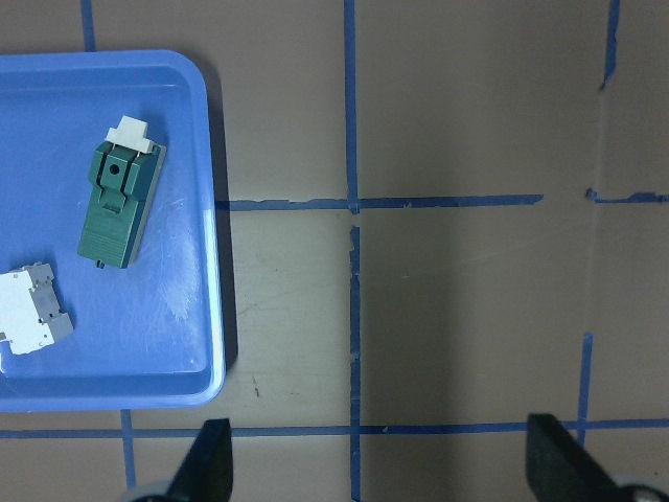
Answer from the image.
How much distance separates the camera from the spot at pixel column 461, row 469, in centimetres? About 52.5 cm.
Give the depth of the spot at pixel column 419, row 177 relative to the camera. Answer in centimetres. About 47.2 cm.
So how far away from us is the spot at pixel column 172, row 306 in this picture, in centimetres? About 48.9 cm.
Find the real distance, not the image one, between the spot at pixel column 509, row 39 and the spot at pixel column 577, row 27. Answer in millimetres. About 64 mm.
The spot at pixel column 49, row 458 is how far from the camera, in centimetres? About 51.9 cm.
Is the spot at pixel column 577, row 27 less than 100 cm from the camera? Yes.
